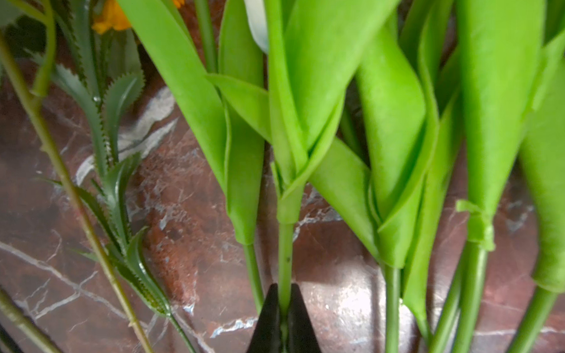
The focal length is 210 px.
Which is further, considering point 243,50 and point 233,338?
point 233,338

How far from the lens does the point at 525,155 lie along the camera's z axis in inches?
2.63

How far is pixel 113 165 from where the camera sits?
0.097 m

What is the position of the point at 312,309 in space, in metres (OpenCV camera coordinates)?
(0.015, 0.062, 0.105)

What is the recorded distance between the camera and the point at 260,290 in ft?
0.340

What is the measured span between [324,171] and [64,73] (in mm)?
104

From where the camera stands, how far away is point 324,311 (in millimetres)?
104

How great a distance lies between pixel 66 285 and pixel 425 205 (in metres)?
0.207

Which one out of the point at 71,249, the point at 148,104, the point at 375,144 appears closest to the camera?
the point at 375,144

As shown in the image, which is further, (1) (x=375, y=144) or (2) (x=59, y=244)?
(2) (x=59, y=244)

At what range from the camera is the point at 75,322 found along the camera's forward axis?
14.2 cm

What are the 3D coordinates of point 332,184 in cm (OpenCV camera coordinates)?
(1.7, 0.3, 7.3)

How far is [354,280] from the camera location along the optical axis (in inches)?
3.86

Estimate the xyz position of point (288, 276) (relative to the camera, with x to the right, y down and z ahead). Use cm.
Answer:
(0.2, 3.4, 7.7)

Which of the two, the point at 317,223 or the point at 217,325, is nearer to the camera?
the point at 317,223

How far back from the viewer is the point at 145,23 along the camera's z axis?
0.062 m

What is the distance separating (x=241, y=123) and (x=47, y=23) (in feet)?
0.234

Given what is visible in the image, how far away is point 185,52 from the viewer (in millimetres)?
67

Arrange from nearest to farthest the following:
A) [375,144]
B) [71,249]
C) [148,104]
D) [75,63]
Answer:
[375,144] → [75,63] → [148,104] → [71,249]

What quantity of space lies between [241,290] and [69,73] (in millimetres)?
115

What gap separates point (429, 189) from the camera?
0.066m

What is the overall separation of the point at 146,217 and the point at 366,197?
113 mm

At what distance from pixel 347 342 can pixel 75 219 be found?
167 millimetres
